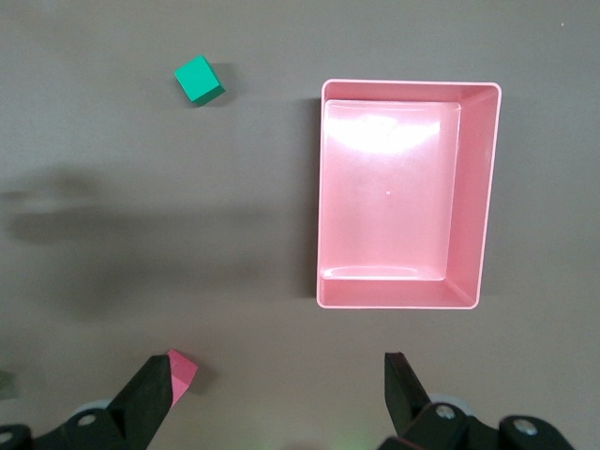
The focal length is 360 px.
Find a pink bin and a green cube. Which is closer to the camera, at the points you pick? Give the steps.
Pink bin: pixel (409, 145), depth ≈ 59.0 cm
Green cube: pixel (197, 77), depth ≈ 51.5 cm
Depths: 51.5 < 59.0
Answer: green cube
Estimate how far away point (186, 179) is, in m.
0.598
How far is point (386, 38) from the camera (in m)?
0.556
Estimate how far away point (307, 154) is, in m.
0.591
